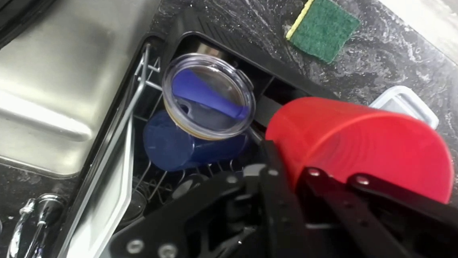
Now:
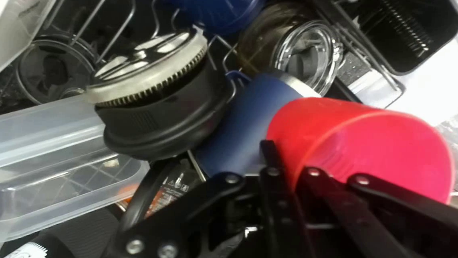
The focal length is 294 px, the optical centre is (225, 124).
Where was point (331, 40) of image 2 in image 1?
hidden
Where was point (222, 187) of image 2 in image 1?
on the gripper
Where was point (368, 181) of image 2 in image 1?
on the gripper
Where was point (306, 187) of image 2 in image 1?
on the gripper
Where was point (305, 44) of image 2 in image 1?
hidden
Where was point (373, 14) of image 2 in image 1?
hidden
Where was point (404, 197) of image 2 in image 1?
on the gripper
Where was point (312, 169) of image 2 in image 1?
on the gripper
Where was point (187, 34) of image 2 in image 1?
hidden
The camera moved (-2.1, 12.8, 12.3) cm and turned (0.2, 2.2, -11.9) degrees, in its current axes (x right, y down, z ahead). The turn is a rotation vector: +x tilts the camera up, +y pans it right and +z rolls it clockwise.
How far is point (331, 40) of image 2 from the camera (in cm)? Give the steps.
Match in image 1: hidden, so can't triangulate
Depth: about 29.4 cm
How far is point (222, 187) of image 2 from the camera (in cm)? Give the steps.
Match in image 1: it moves with the camera, so can't triangulate
Depth: about 11.4 cm
